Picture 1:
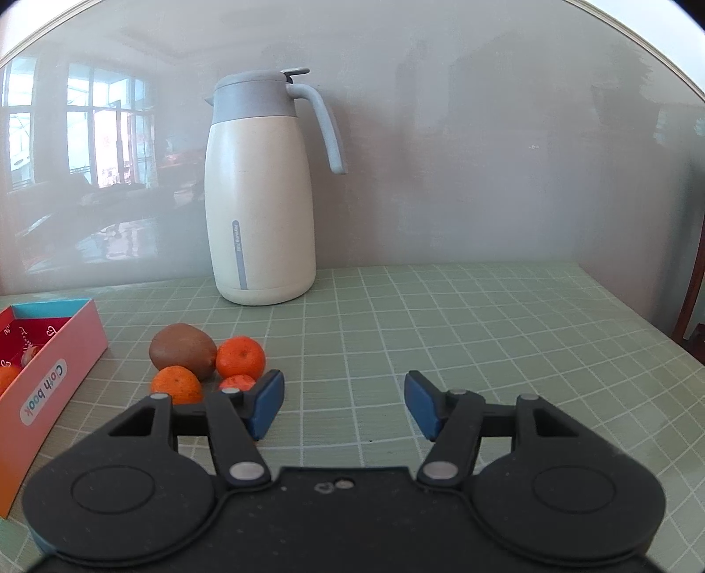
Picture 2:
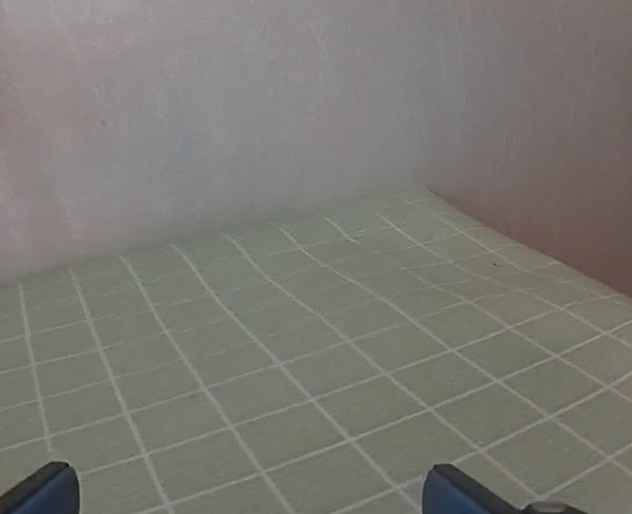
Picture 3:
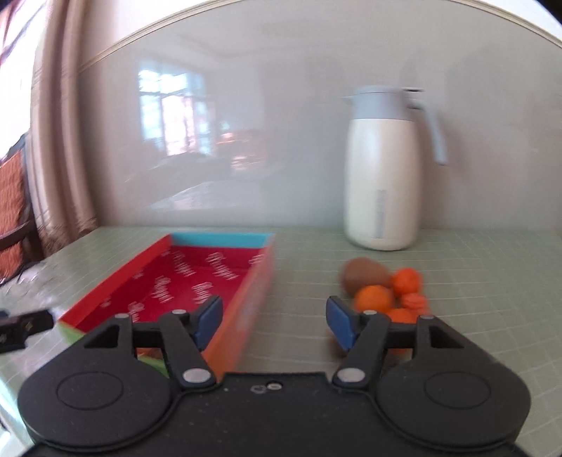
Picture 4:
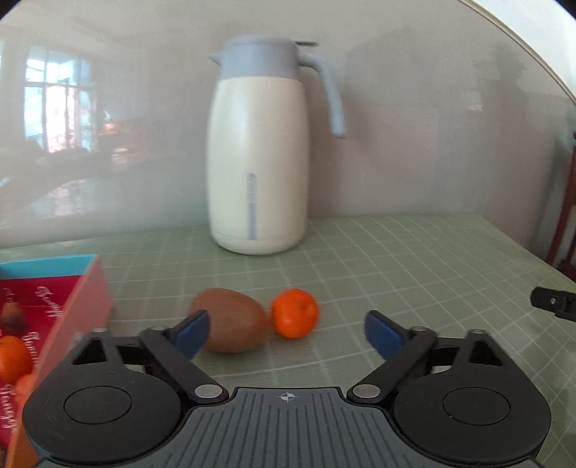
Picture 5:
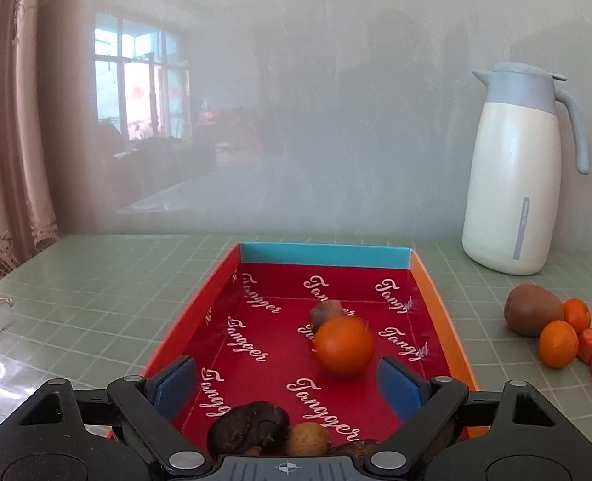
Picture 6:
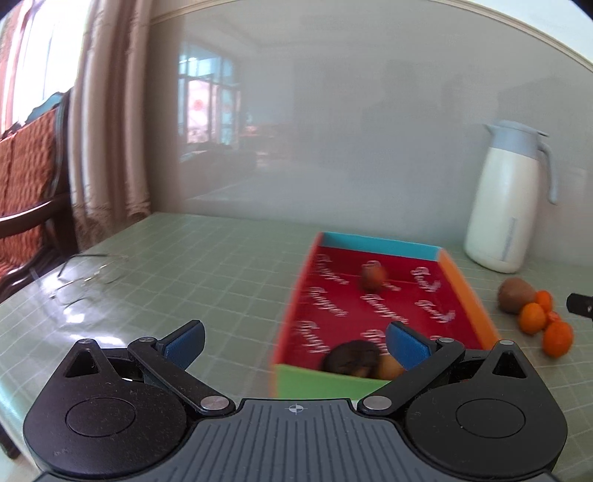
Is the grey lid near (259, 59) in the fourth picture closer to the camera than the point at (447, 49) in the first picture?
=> Yes.
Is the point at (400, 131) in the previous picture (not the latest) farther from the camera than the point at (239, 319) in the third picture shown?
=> Yes.
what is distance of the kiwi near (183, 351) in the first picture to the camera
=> 22.4 cm.
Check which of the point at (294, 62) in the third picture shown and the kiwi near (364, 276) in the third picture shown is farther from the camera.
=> The point at (294, 62) in the third picture shown.
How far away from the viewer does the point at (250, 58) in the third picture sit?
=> 45.0 cm.
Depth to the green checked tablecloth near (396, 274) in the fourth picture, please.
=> 29.6 cm.
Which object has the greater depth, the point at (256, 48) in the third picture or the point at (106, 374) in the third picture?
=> The point at (256, 48) in the third picture.
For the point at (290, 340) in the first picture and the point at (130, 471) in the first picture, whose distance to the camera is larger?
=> The point at (290, 340) in the first picture.
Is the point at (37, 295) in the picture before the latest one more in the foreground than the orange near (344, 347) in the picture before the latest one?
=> No.
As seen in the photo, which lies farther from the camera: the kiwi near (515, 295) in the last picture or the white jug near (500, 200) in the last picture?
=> The white jug.
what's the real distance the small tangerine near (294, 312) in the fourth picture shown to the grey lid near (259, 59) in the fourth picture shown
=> 25.6 cm.
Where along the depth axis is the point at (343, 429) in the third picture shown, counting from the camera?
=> 4.0 cm.
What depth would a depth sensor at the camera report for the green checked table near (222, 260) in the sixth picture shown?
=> 39.1 cm.
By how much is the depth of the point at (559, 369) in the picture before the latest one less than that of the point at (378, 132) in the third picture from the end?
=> 20.9 cm.
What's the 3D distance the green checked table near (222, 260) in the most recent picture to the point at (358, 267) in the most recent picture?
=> 19.1 cm.
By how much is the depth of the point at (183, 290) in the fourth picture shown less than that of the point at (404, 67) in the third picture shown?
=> 12.5 cm.
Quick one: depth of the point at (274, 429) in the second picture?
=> 25.2 cm.
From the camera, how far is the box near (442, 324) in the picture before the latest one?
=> 20.2 cm.
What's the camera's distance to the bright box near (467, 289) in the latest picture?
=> 23.8 cm.
